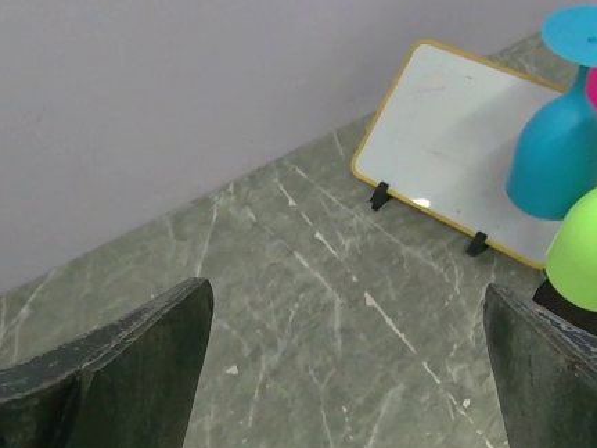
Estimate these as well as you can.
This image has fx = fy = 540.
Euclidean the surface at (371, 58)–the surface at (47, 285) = 54.3 centimetres
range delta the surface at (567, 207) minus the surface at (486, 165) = -19.5 centimetres
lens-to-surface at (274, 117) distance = 77.6 centimetres
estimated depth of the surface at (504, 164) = 65.5 centimetres
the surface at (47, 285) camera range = 73.9 centimetres
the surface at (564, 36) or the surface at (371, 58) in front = The surface at (564, 36)
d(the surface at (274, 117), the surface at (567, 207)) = 43.4 centimetres
